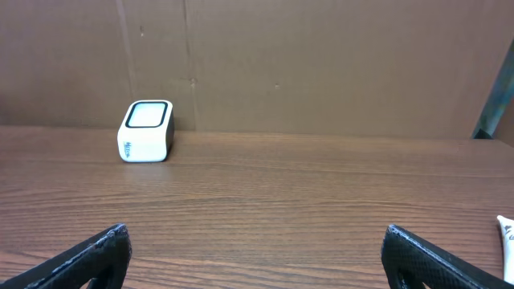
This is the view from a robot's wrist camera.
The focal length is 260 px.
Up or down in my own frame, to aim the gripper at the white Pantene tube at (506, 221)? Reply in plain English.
For pointing at the white Pantene tube at (506, 221), the required vertical shift in gripper coordinates is down.
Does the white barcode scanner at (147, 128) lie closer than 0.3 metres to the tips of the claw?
No.
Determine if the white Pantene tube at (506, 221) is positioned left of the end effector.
No.
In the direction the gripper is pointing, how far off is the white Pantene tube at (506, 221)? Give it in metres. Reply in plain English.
The approach-axis offset between the TCP and the white Pantene tube at (506, 221) is 0.196 metres.
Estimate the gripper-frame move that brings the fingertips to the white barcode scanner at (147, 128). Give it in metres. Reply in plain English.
The fingertips will meet the white barcode scanner at (147, 128) after a gripper-frame move of 0.205 metres to the left, 0.107 metres down and 0.384 metres forward.
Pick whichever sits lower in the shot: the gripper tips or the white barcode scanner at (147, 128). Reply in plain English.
The gripper tips are lower in the shot.
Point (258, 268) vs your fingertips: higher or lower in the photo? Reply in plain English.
Point (258, 268) is lower in the photo.
